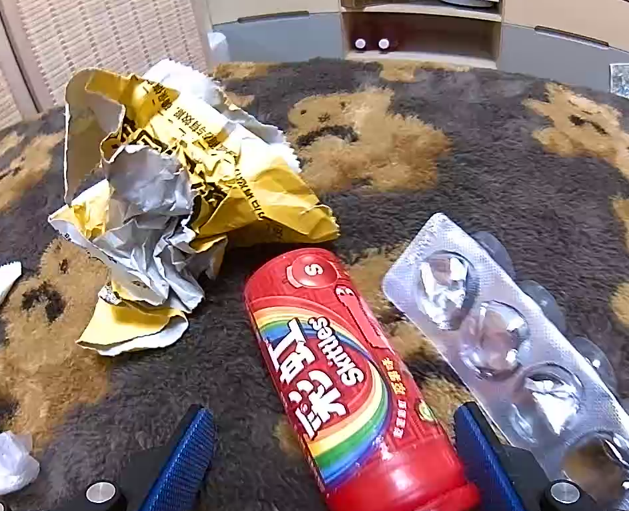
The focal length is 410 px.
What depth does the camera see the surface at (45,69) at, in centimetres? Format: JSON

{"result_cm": 55.9}

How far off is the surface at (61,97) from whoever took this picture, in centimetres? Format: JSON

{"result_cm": 61.3}

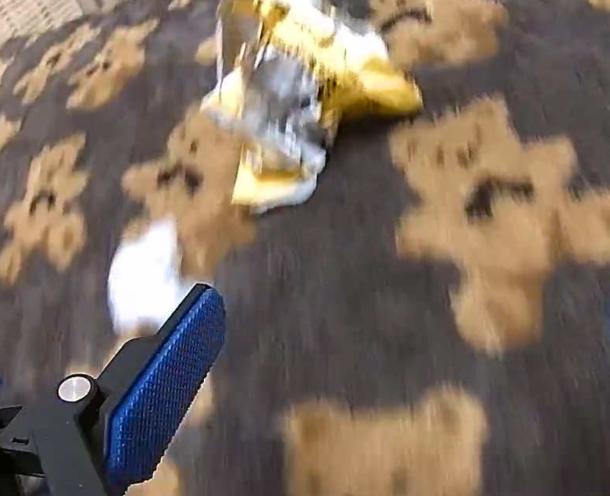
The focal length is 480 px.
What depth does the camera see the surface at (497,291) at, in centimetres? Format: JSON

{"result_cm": 17.4}

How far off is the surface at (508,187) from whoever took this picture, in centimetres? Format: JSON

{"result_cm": 19.6}

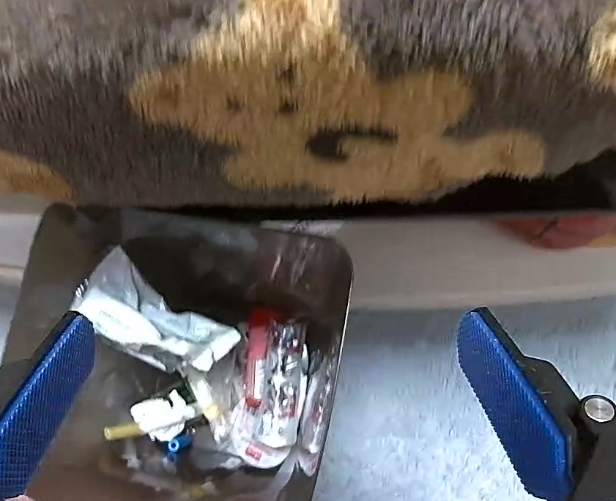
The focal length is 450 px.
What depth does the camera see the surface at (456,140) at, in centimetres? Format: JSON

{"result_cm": 14.1}

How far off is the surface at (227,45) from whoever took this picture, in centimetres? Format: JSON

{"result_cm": 10.6}

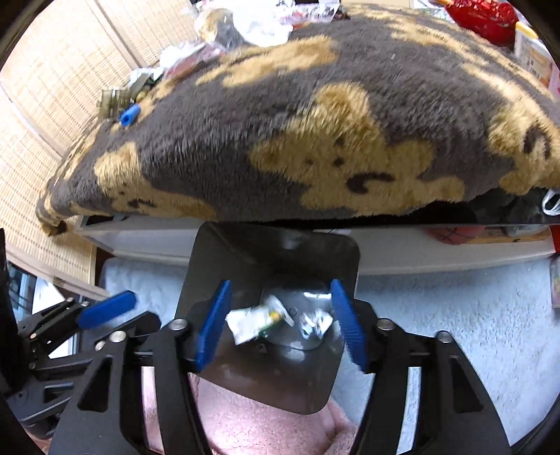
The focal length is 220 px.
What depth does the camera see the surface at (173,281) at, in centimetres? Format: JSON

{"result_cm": 53.2}

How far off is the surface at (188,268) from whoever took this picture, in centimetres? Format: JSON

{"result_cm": 24.5}

